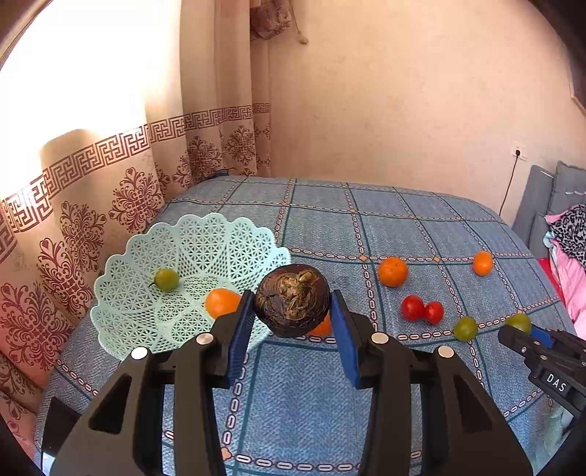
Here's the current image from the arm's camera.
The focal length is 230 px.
Which lies at the greater depth: the orange fruit located at (393, 271) or the dark brown fruit located at (292, 300)?
Answer: the orange fruit
Estimate depth: the pale blue lattice basket.
Answer: ~28.7 cm
how wide would u say the dark brown fruit located at (292, 300) is
Answer: ~3.8 cm
Compute the norm of the vector from the green fruit located at (464, 329) to the orange fruit located at (393, 271).
Answer: ~11.6 cm
